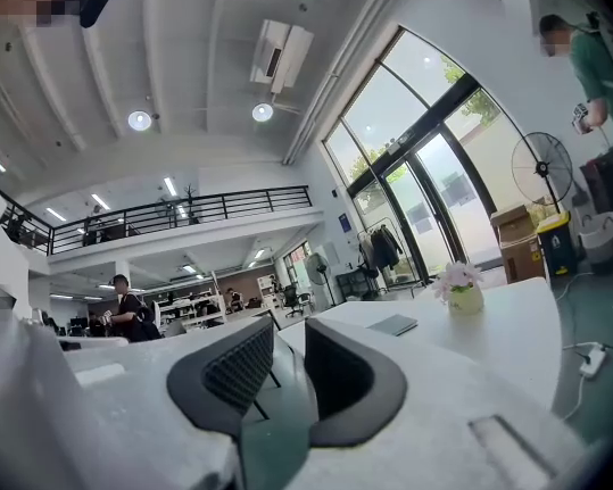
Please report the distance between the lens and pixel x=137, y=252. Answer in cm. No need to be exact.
278 centimeters.
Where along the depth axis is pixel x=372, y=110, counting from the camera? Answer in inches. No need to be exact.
123 inches.
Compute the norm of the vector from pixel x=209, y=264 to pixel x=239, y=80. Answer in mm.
5809 millimeters.
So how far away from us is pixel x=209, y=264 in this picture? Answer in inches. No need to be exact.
220 inches.
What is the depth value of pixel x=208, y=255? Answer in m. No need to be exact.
5.03 meters.
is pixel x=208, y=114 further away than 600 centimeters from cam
No.
